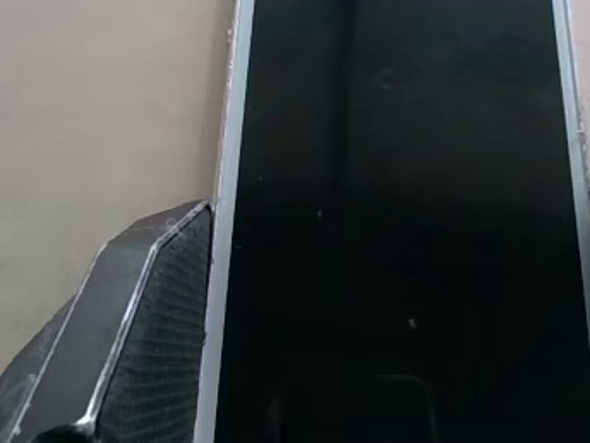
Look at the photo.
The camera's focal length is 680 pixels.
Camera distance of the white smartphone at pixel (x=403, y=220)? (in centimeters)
10.1cm
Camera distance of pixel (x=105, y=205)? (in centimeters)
11.5cm
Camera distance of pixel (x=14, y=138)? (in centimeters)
11.9cm
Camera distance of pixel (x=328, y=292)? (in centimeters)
9.9cm
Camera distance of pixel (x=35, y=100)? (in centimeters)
12.2cm
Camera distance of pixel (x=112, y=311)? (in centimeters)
6.9cm
